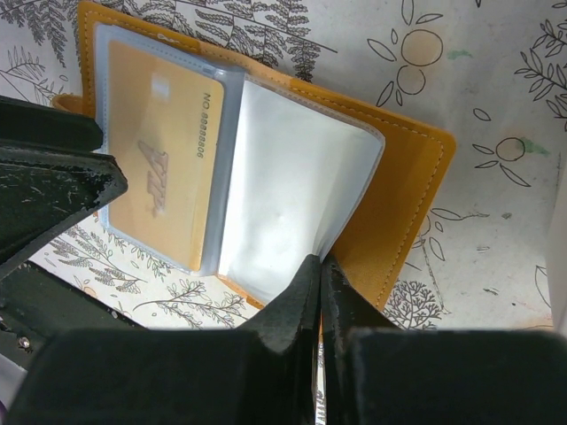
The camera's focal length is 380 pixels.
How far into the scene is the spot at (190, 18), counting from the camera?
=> Around 14.8 cm.
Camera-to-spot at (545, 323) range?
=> Around 13.2 cm.
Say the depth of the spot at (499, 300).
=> Around 13.7 cm.
